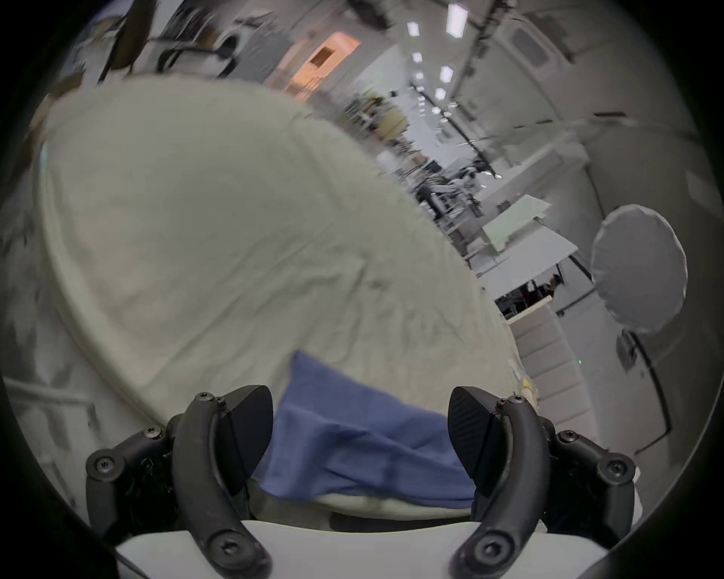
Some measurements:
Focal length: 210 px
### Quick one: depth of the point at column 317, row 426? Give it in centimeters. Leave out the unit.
14.1

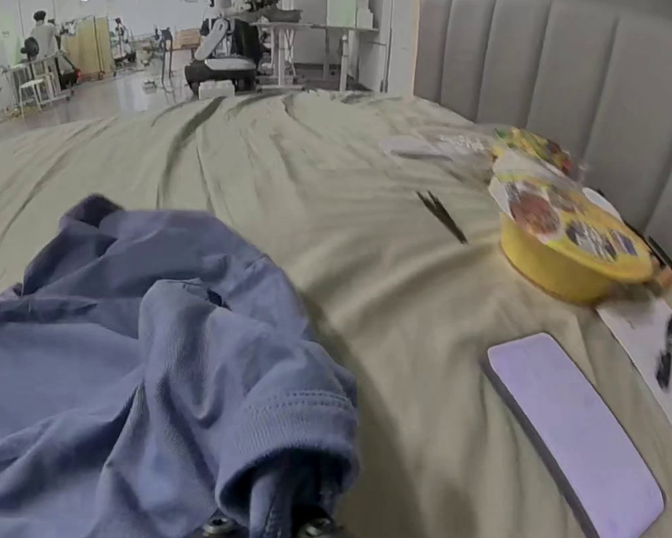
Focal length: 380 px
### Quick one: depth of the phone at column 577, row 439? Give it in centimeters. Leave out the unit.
19.8

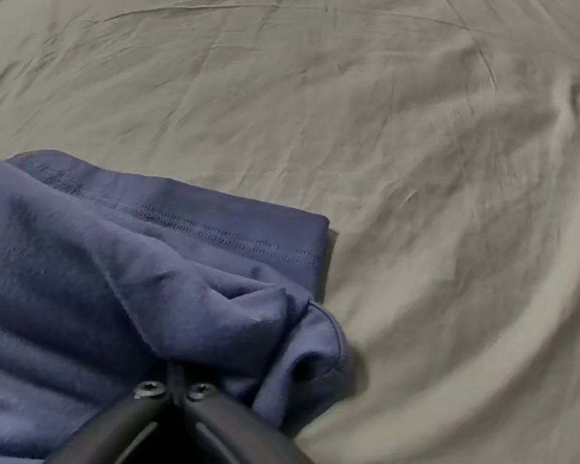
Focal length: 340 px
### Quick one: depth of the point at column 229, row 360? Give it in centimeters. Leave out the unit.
9.9

